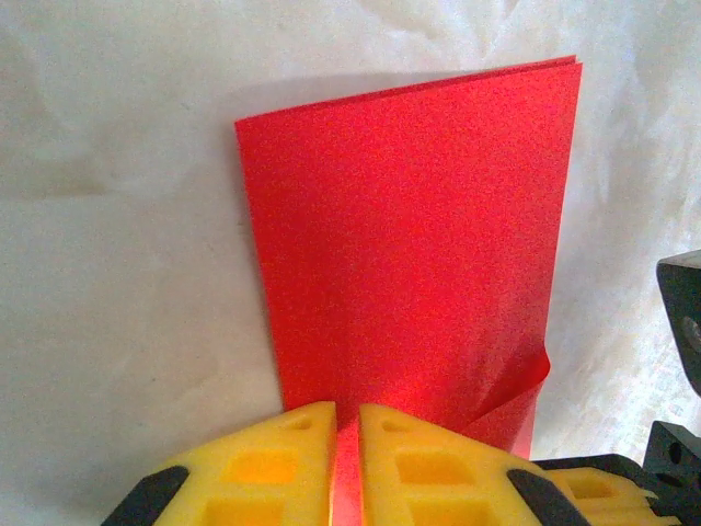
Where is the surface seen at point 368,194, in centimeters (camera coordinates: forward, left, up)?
(8.0, -0.5, 1.3)

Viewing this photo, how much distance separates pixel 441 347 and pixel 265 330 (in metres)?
0.05

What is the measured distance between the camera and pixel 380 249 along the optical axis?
0.283ft

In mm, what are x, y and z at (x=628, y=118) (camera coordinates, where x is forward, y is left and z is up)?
(138, -92, 48)

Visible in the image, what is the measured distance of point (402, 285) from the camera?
0.307 feet

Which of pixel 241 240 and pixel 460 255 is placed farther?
pixel 460 255

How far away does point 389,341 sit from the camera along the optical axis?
0.318 ft

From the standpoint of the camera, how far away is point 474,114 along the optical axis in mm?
90

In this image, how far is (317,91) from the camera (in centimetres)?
6.9

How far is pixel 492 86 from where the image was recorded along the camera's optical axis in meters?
0.09

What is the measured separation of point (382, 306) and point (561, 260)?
78 mm

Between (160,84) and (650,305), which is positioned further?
(650,305)

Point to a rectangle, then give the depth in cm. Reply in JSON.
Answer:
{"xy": [405, 241], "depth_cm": 9.0}

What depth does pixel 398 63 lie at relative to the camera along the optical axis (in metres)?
0.08

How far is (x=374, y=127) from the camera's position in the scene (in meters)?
0.08

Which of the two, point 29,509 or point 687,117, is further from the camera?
point 687,117

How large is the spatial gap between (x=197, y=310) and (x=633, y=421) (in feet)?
0.97
